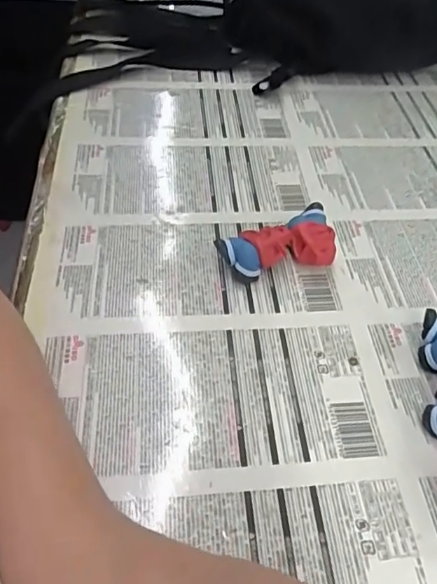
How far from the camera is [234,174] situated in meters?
0.406

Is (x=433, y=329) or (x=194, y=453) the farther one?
(x=433, y=329)

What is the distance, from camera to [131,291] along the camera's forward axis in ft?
1.049

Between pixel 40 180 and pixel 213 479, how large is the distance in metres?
0.262

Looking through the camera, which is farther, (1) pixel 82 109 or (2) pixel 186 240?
(1) pixel 82 109

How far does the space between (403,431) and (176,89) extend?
0.375 metres

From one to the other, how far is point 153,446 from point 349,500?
0.098 m

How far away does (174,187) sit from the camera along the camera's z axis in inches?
15.32

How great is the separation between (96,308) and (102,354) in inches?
1.28

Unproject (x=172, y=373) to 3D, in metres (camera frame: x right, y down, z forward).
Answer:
(-0.025, 0.045, 0.284)

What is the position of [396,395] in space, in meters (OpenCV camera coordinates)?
(0.099, 0.058, 0.280)

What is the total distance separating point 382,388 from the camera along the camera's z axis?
28.3cm

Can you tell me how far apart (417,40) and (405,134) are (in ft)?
0.446

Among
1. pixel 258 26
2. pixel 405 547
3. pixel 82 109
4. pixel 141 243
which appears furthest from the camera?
pixel 258 26

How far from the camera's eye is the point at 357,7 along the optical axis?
511 mm

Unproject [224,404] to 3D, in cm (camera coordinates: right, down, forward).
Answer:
(0.3, 6.0, 27.2)

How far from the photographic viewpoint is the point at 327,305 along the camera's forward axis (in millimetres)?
323

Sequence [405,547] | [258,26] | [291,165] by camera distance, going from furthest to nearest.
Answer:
[258,26] → [291,165] → [405,547]

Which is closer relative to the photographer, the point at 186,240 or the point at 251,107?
the point at 186,240

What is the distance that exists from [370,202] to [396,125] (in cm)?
12.0

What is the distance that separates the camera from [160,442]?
0.257 metres

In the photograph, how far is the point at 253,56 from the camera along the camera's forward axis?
20.45 inches

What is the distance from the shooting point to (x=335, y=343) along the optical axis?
30.3cm
